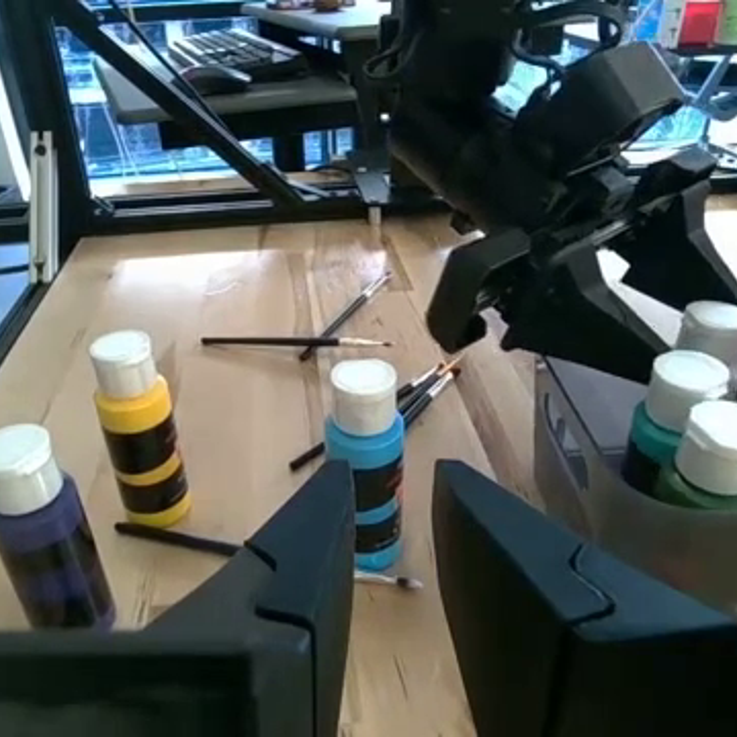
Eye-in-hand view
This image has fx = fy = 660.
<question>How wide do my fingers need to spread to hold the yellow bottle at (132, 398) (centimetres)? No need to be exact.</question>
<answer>3 centimetres</answer>
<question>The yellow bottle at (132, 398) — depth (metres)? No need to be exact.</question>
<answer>I'd say 0.30 metres.</answer>
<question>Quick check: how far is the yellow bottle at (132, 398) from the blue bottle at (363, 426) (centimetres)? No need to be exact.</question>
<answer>It's about 11 centimetres.</answer>
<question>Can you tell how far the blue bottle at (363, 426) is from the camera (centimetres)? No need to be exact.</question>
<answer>Somewhere near 27 centimetres.</answer>
